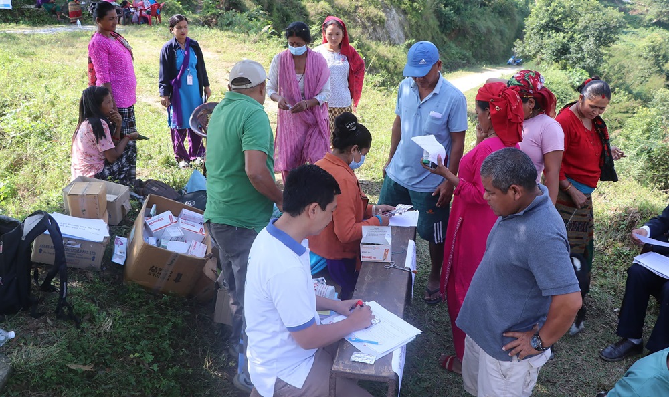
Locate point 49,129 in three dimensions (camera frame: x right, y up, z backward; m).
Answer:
(-3.96, 0.96, -6.58)

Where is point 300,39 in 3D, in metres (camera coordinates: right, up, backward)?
(-0.30, 1.43, -4.25)

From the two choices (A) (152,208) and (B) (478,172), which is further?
(A) (152,208)

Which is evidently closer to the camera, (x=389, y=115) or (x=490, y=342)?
(x=490, y=342)

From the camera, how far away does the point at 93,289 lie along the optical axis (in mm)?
3297

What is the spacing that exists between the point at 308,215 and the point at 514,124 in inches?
59.9

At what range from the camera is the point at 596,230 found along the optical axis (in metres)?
5.29

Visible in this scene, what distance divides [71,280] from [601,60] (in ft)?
99.1

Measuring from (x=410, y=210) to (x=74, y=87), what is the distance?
24.0 ft

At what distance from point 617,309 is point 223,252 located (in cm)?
340

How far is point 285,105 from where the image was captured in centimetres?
433

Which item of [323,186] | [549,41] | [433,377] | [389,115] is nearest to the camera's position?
[323,186]

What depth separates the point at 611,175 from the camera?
12.5 feet

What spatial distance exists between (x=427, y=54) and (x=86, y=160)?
3.10 meters

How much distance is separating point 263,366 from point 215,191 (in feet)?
4.05

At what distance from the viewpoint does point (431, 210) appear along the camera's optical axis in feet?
11.8

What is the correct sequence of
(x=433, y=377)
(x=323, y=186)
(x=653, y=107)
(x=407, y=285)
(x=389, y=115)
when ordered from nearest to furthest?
(x=323, y=186) → (x=407, y=285) → (x=433, y=377) → (x=389, y=115) → (x=653, y=107)

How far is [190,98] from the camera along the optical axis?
577 cm

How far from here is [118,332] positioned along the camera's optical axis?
3.03 m

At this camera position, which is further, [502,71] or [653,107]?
[502,71]

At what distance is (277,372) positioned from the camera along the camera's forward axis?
2031 millimetres

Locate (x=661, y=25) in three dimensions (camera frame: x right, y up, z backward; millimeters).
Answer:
(36356, 19239, -52656)

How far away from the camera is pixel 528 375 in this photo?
2.21 metres
